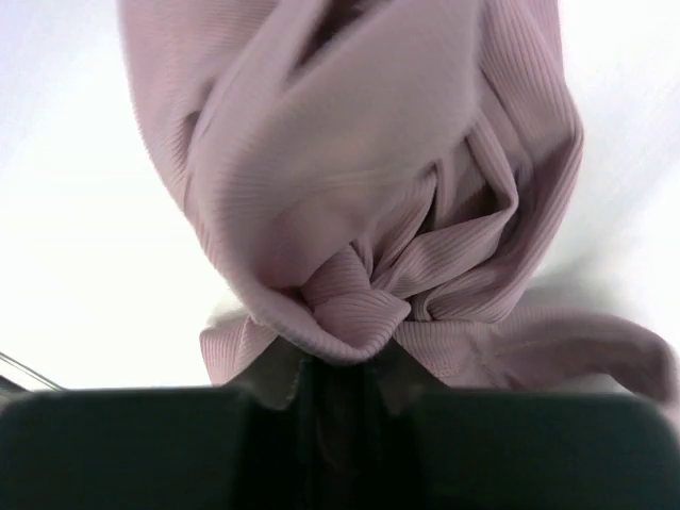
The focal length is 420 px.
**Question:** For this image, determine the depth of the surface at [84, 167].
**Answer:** Somewhere near 0.149 m.

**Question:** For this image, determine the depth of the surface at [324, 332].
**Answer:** Somewhere near 0.098 m.

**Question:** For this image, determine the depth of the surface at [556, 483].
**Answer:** Somewhere near 0.029 m.

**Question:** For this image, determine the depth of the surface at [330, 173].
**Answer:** Somewhere near 0.115 m.

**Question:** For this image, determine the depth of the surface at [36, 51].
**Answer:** Somewhere near 0.139 m.

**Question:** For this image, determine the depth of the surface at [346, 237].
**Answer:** Somewhere near 0.119 m.

